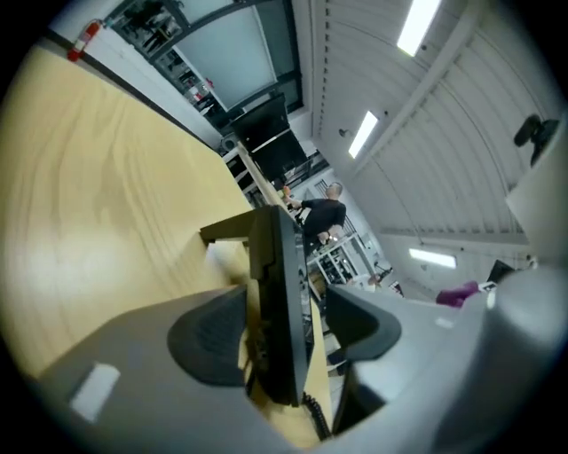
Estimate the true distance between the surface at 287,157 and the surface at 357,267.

Roughly 339 centimeters.

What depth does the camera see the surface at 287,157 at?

Roughly 118 centimeters.

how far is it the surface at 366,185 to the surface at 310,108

Roughly 236 centimeters.

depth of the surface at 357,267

Roughly 328 centimeters.

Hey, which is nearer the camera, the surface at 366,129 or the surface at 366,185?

The surface at 366,129.

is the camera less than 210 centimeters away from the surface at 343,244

No.

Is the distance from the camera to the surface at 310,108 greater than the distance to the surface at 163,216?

Yes.

